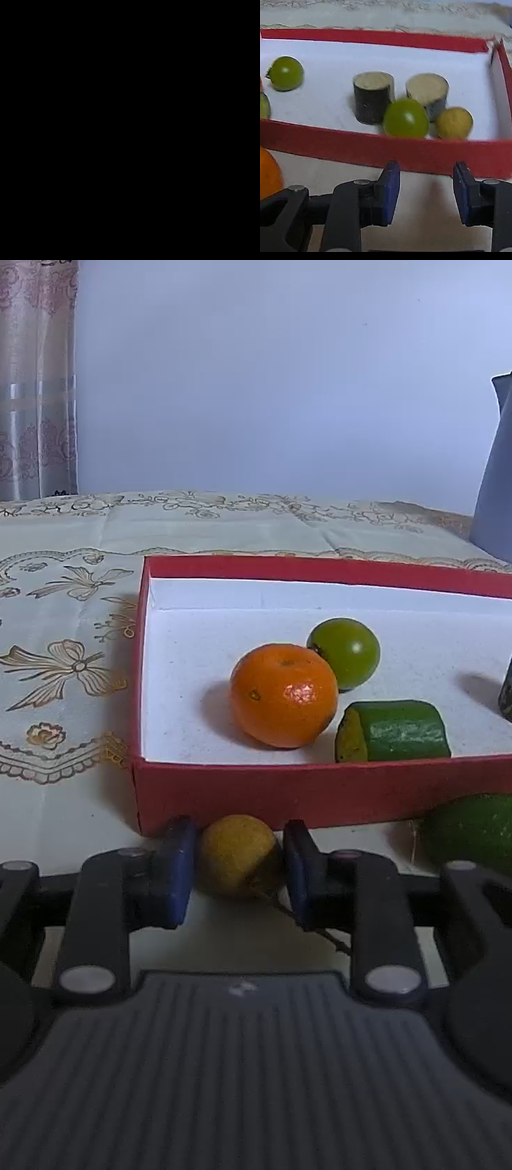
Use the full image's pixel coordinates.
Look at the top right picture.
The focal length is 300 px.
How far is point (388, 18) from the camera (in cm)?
52.5
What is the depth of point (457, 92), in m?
0.301
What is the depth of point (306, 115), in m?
0.254
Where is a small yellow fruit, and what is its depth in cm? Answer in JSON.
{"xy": [454, 122], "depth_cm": 21.8}
